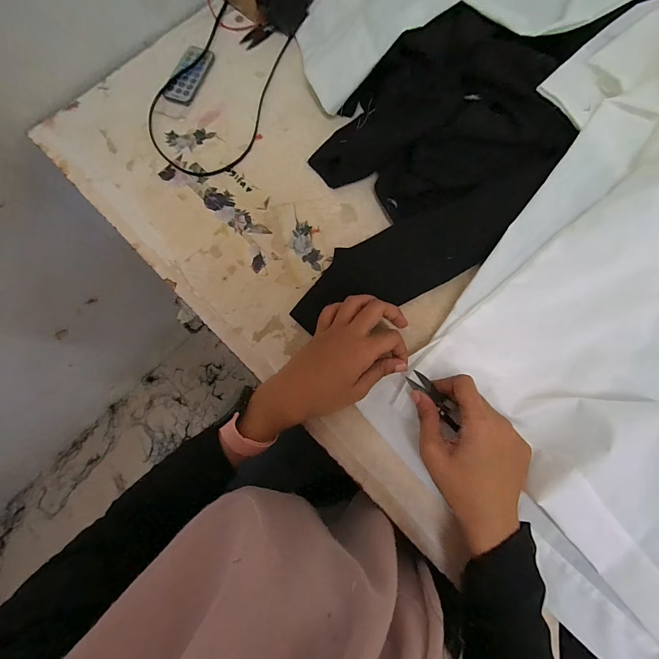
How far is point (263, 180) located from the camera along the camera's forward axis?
405 mm

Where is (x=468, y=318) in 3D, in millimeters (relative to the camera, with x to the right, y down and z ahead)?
(140, -11, 339)

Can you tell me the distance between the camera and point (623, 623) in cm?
28.5

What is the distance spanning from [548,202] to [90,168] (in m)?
0.512

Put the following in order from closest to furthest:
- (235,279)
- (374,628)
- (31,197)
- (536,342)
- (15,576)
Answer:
(374,628), (536,342), (235,279), (31,197), (15,576)

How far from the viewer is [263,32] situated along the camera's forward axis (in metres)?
0.441

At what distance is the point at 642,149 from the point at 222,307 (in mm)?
449

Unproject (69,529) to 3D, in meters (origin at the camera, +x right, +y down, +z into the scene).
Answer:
(-0.814, 0.625, 1.047)

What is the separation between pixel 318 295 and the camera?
0.369 meters

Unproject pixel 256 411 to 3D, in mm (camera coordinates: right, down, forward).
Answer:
(-65, 73, 299)

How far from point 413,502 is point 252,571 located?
202 mm

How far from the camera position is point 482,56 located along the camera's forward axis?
332 mm

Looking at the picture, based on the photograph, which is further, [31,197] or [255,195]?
[31,197]

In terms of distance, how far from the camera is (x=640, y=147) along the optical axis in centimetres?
32.2

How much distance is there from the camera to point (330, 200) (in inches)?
15.71

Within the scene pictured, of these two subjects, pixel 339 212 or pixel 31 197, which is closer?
pixel 339 212

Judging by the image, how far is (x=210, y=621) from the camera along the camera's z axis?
0.152 metres

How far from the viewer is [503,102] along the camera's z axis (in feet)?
1.109

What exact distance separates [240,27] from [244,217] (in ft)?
0.901

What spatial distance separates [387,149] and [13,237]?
1.857 feet

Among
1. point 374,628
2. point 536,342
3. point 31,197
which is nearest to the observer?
point 374,628

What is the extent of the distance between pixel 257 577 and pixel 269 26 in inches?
23.26

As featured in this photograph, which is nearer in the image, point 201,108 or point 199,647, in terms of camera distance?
point 199,647
